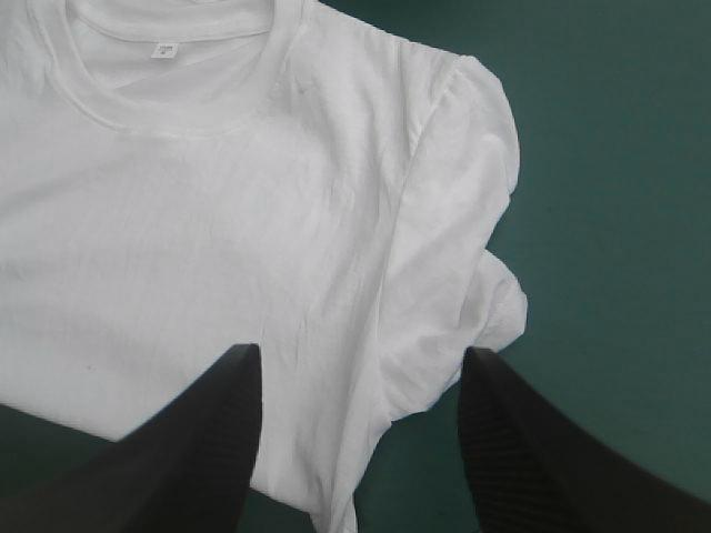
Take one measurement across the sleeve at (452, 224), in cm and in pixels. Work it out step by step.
Physical size ≈ 17.8 cm
Edges: (452, 67), (452, 383)
Size in pixels = 383 - 67 = 316 px
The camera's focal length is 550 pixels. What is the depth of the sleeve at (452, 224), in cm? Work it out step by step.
Depth = focal length · physical size / size in pixels = 550 · 17.8 / 316 = 31.0 cm
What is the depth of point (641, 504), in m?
0.065
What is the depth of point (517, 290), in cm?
30.6
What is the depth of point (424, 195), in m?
0.323
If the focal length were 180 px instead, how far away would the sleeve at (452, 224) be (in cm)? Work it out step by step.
Depth = focal length · physical size / size in pixels = 180 · 17.8 / 316 = 10.1 cm
